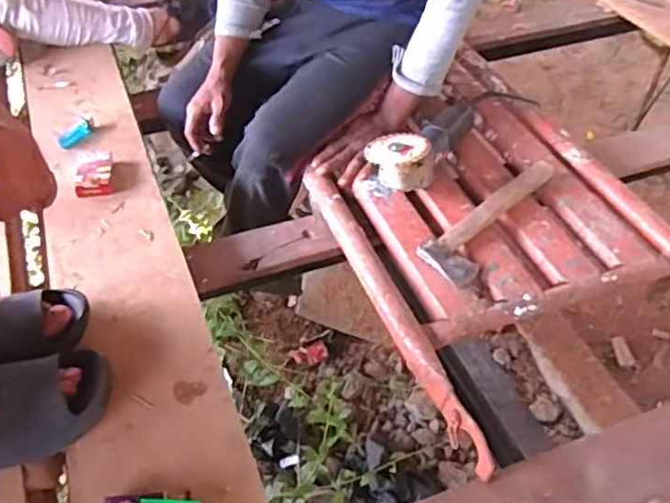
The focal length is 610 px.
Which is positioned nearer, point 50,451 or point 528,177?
point 50,451

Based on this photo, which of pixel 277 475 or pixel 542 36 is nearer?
pixel 542 36

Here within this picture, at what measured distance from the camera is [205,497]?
659 millimetres

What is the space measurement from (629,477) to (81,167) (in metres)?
0.902

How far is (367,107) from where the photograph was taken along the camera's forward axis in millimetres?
1082

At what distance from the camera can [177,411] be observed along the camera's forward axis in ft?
2.363

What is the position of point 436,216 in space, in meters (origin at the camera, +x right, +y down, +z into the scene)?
(0.162, -0.056, 1.006)

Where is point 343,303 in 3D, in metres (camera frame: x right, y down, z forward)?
(0.024, 0.168, 1.977)

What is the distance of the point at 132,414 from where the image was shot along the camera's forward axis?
72.1 centimetres

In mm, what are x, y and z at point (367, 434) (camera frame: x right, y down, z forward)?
(89, 519, 1757)

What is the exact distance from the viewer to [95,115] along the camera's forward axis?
1097 millimetres

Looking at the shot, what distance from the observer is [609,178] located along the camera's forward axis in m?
1.065

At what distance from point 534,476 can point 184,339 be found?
1.516ft

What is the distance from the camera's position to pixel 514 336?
1.885m

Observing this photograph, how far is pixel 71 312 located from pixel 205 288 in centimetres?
22.0

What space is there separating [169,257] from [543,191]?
0.614m

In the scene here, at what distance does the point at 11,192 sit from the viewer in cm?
47.6

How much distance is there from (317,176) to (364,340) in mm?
985

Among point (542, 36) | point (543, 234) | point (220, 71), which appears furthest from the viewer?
point (542, 36)

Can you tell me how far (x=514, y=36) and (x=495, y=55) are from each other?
0.063 meters

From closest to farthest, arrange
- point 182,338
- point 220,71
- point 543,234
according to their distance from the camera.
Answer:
point 182,338 < point 543,234 < point 220,71

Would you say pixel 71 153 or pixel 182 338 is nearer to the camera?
pixel 182 338

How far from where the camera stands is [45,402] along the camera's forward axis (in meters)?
0.650
